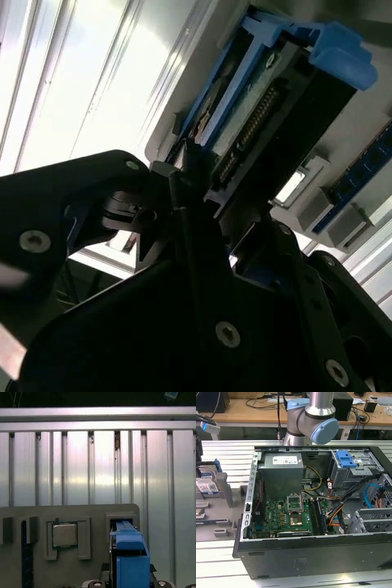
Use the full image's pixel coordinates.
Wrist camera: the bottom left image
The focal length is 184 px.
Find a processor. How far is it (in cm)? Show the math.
Pixel: (65, 534)
Endpoints: (52, 535), (76, 535)
Span in the image = 76 - 52 = 24 px
Physical span: about 3.3 cm
Depth = focal length * physical span / span in the image = 184 * 3.3 / 24 = 25.3 cm
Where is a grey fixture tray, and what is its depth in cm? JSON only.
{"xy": [23, 514], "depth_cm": 26.4}
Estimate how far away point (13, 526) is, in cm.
26.3
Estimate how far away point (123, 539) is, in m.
0.118
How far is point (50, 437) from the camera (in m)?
0.277
